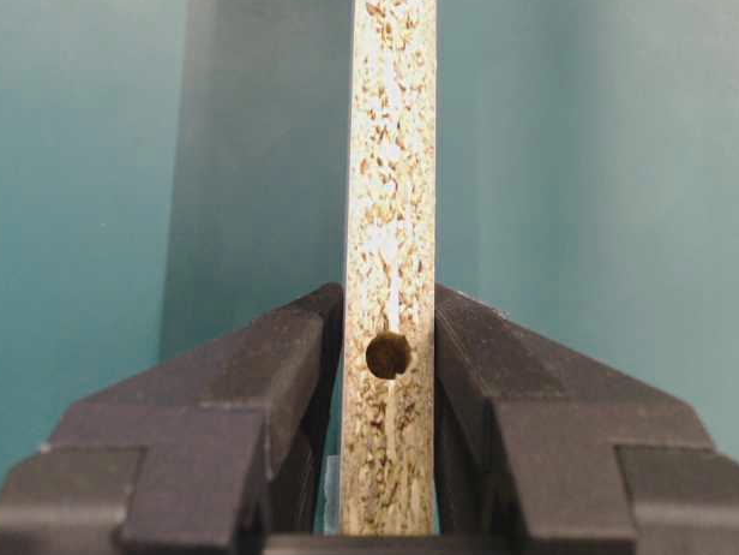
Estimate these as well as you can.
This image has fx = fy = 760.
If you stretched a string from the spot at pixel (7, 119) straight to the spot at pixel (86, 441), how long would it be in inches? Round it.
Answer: 5 in
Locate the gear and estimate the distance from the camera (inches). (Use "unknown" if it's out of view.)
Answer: unknown
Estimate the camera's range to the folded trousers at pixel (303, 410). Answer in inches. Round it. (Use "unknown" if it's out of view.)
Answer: unknown
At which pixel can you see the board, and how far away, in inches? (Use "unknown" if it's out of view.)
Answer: (391, 234), 4 in
